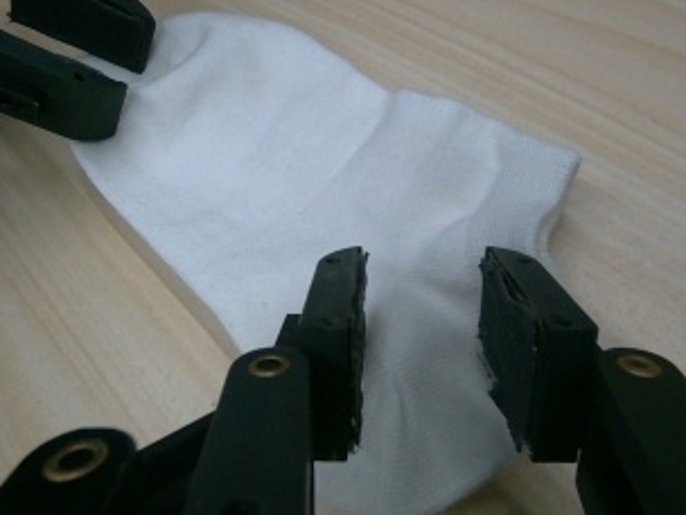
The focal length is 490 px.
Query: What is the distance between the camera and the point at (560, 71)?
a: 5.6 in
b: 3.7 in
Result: a
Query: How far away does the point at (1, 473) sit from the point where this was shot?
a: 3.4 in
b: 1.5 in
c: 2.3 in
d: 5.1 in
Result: d
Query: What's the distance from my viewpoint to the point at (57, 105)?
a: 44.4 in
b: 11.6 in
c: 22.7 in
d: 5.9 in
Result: d
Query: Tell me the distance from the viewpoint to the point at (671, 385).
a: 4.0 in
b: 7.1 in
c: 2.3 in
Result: c
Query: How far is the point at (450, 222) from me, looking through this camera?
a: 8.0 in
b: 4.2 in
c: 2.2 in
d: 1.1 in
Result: b
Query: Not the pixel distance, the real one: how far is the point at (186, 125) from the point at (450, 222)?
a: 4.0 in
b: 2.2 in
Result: a
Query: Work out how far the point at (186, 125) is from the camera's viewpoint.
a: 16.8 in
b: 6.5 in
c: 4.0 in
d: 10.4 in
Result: b
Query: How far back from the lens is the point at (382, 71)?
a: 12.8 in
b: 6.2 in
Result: b
